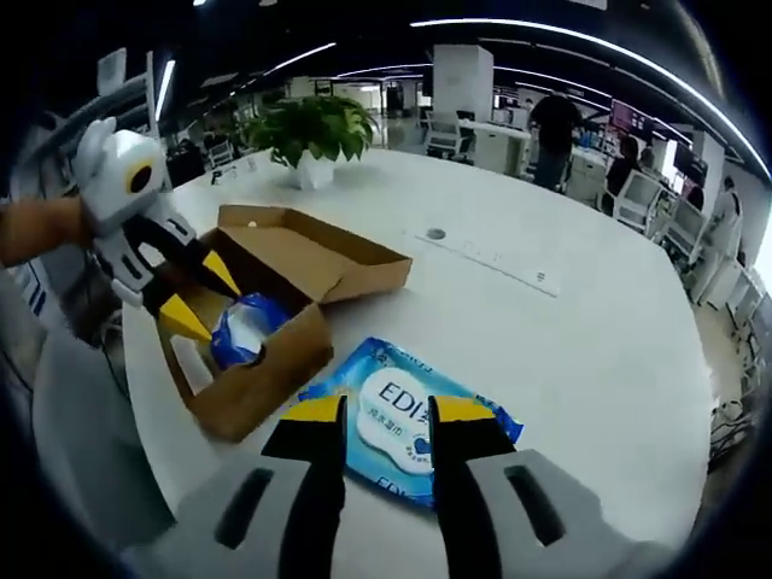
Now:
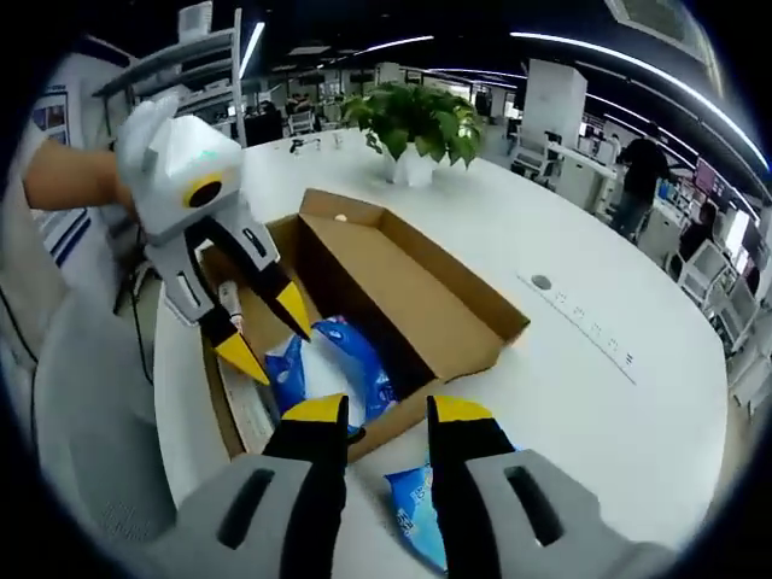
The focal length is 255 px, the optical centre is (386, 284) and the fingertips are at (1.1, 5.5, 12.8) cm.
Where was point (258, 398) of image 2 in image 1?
[201, 359]
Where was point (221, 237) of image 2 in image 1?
[151, 227]
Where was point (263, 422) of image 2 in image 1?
[205, 373]
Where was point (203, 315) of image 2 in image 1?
[145, 285]
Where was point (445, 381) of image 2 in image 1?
[322, 304]
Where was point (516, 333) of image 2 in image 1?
[400, 270]
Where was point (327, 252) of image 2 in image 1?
[239, 247]
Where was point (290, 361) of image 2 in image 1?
[222, 331]
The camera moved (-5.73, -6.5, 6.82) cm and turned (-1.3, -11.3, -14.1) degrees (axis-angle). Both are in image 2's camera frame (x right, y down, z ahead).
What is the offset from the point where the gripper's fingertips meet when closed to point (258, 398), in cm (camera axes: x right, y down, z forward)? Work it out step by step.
Match in image 1: (201, 359)
Lens distortion: too large to triangulate
Depth by eye ~ 16.8 cm
Right of the camera ~ -10.1 cm
Down from the camera ~ 9.0 cm
Offset = (right, down, depth) - fingertips = (-10.1, 9.0, 16.8) - (1.1, 5.5, 12.8) = (-11.2, 3.5, 4.0) cm
Is that point where the fingertips would close? no
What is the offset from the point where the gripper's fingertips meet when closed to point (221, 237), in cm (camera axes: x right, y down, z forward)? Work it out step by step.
Match in image 1: (151, 227)
Lens distortion: too large to triangulate
Depth by eye ~ 16.0 cm
Right of the camera ~ -12.4 cm
Down from the camera ~ -3.6 cm
Offset = (right, down, depth) - fingertips = (-12.4, -3.6, 16.0) - (1.1, 5.5, 12.8) = (-13.5, -9.1, 3.2) cm
Is that point where the fingertips would close? no
